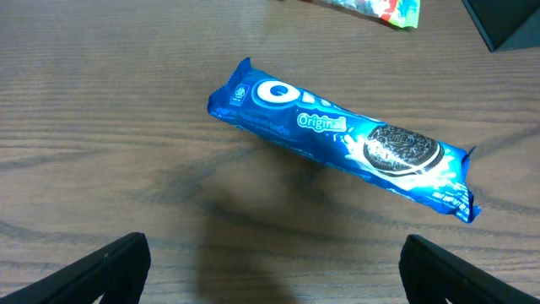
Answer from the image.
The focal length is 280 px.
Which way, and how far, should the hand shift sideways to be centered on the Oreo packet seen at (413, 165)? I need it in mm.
Roughly 87 mm to the right.
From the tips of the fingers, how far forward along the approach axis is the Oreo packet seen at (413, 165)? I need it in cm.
7.5 cm ahead.
